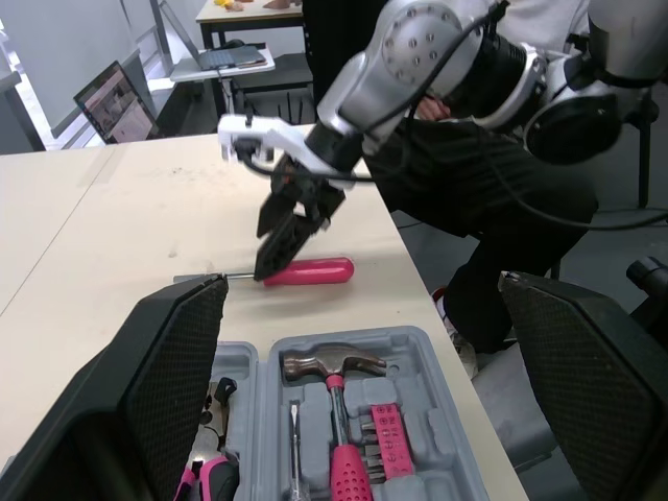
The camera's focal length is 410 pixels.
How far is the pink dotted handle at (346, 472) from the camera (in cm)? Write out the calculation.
True size: about 1.9 cm
Edge pixels: (332, 472), (365, 472)
Size in pixels = 365 - 332 = 33 px
Distance from the camera = focal length * true size / size in pixels = 410 * 1.9 / 33 = 23.6 cm
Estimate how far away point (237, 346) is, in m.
0.316
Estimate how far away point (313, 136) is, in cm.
32.8
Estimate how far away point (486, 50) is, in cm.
30.2
